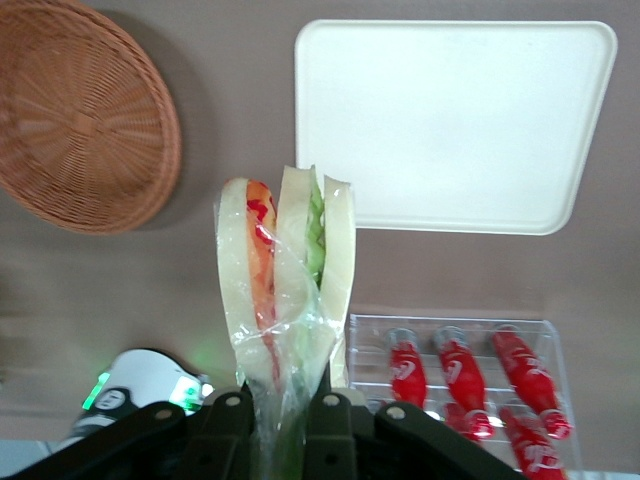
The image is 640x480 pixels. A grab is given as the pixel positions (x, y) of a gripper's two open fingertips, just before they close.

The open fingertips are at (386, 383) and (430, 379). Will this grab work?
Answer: Yes

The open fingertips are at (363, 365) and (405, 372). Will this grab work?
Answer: No

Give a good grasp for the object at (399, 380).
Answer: [[388, 376], [430, 384]]

